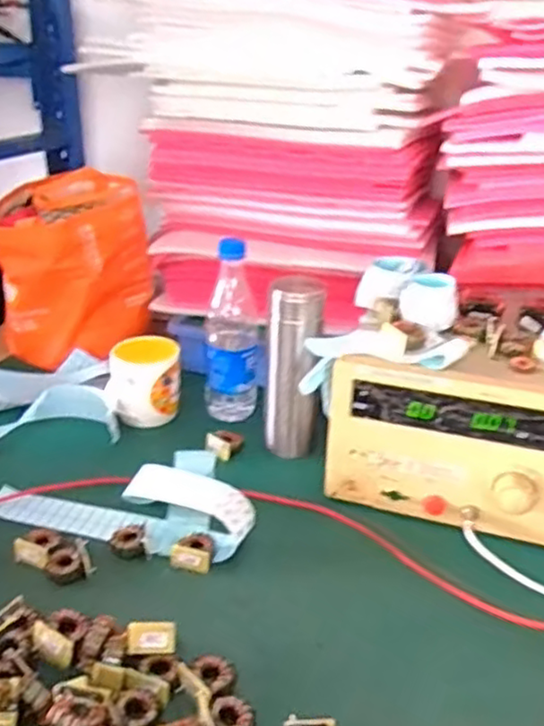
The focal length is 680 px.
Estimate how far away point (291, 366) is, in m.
0.76
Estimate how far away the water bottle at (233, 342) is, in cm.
83.9
